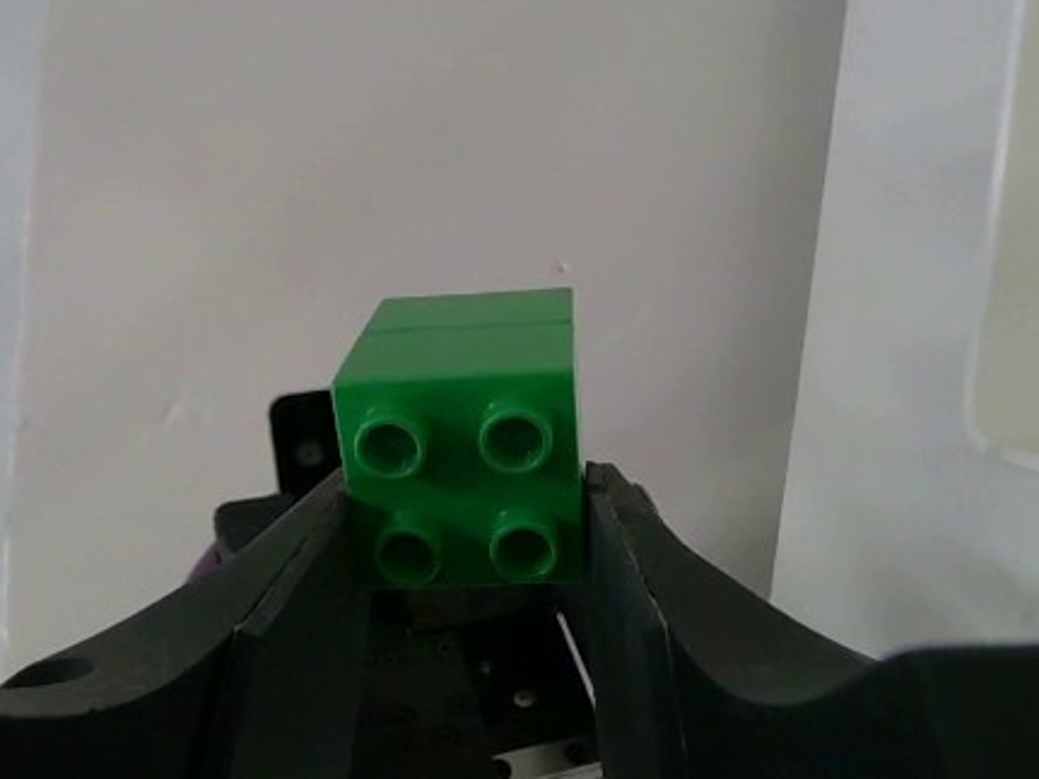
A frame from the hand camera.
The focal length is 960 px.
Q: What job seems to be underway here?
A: Gripping and moving toy blocks
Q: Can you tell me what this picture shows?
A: Black gripper jaws hold a green studded toy block in front of plain, pale surfaces.
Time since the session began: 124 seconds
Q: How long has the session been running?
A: The session has been running for 124 seconds.
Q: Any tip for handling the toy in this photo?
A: Grip its flat sides firmly
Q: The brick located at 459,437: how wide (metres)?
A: 0.031 m
